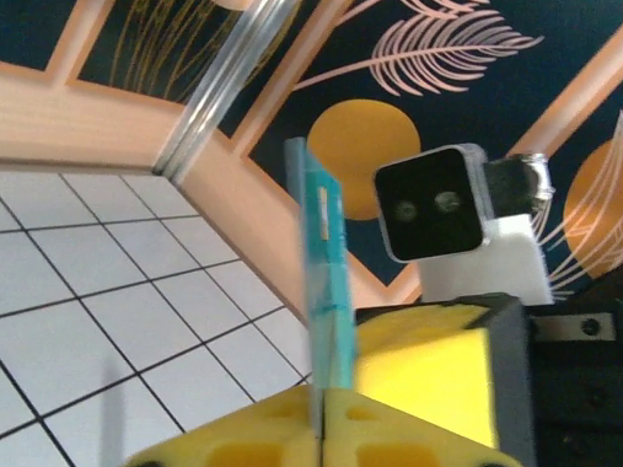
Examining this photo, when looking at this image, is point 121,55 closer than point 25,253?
No

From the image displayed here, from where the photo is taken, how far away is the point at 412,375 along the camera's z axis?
118 millimetres

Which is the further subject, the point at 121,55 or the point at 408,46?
the point at 408,46

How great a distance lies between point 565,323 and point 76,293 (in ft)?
1.483

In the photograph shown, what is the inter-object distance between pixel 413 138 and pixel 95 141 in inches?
17.78

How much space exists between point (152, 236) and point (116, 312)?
16.5 centimetres

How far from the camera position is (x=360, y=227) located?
2.380 ft

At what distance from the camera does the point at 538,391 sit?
0.538 ft

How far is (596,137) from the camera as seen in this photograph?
1.927ft

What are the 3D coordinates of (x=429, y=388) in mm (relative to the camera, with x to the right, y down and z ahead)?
(29, 38, 118)

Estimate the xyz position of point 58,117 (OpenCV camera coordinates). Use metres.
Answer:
(-0.322, -0.148, 0.613)

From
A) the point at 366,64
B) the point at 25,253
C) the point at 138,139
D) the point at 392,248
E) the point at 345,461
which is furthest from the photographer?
the point at 138,139

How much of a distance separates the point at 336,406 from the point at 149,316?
0.479m

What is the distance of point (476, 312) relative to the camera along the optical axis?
0.487ft

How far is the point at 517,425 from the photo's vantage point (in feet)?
0.437

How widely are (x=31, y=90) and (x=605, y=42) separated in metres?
0.678

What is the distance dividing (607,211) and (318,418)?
630 millimetres

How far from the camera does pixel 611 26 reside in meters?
0.570

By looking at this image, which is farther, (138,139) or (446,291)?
(138,139)

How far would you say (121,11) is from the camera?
0.577 metres

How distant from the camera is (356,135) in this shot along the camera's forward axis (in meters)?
0.717

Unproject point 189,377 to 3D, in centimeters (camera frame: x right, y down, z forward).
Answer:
(-12.3, 14.6, 48.9)

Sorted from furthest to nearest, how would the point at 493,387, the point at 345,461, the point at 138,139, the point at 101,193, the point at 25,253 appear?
the point at 138,139
the point at 101,193
the point at 25,253
the point at 493,387
the point at 345,461
